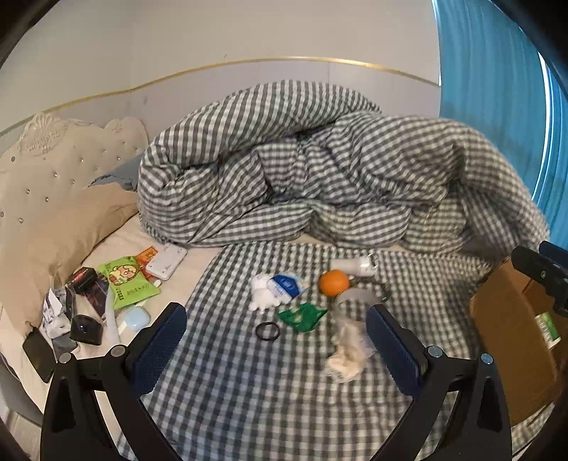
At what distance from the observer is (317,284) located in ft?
1.409

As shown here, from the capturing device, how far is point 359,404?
228 mm

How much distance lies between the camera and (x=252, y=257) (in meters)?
0.484

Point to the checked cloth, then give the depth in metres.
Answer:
(248, 383), 0.269 metres

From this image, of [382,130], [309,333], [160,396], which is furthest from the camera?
[382,130]

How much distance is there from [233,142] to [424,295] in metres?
0.500

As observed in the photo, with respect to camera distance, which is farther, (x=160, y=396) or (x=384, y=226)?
(x=384, y=226)

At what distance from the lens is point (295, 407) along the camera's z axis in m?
0.232

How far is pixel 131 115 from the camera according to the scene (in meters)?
1.153

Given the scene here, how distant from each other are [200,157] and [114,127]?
3.819ft

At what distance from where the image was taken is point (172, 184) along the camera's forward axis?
37.5 centimetres

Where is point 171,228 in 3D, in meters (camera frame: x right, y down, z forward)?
(-0.225, -0.032, 0.436)

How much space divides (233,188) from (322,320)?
1.068 feet

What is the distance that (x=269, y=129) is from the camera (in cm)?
40.2

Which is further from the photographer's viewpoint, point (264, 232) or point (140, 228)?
point (140, 228)

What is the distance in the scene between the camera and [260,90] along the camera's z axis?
1.227ft

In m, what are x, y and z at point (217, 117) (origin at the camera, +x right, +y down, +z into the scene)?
(-0.108, -0.233, 0.348)

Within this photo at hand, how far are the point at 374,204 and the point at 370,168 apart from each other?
0.107 meters
